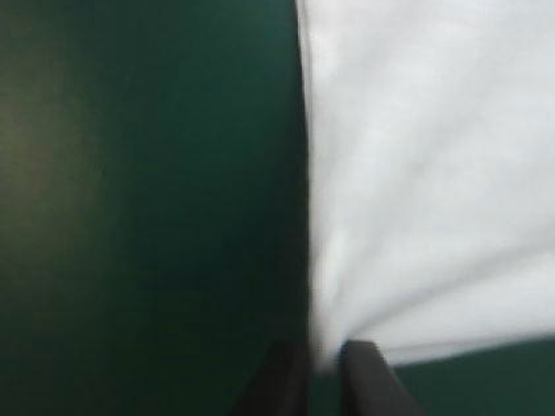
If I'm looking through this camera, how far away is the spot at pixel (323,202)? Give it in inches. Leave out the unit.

5.7

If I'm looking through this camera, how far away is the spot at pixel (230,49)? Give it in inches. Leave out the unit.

5.5

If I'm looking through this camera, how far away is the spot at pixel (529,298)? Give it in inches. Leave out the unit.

6.0

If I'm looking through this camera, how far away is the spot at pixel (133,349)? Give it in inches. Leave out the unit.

6.0

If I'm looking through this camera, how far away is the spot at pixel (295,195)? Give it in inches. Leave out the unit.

5.7

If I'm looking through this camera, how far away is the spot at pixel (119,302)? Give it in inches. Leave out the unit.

5.9

